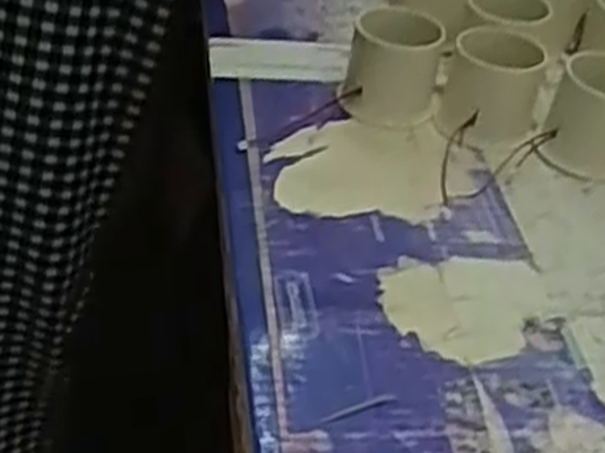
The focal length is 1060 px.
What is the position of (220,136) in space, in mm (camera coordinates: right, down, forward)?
(-45, -50, 584)

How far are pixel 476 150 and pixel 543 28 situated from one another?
10.5 cm

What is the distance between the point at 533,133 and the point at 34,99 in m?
0.404

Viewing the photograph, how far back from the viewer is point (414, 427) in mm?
419

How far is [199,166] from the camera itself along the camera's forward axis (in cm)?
95.2

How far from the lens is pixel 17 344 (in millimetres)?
950

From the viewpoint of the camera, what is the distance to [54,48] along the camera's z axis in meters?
0.791

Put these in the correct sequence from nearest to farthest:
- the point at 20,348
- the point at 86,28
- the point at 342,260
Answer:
the point at 342,260
the point at 86,28
the point at 20,348

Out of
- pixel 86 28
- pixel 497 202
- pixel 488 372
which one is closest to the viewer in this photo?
pixel 488 372

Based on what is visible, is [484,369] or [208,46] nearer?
[484,369]

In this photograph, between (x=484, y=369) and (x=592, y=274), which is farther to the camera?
(x=592, y=274)

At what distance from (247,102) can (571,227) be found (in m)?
0.198

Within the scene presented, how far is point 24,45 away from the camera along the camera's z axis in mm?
790

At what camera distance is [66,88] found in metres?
0.816

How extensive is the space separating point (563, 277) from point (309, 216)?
0.126 m

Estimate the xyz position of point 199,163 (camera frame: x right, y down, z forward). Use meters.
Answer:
(-0.093, -0.056, 0.948)

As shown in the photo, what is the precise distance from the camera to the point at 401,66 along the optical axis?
1.946 feet

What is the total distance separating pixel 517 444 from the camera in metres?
0.418

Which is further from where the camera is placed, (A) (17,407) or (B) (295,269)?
(A) (17,407)

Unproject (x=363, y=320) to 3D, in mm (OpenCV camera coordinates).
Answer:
(27, 41, 465)

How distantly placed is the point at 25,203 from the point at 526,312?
51.2 centimetres

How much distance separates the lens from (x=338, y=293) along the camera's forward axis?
480 millimetres

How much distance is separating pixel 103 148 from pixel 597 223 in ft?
1.512
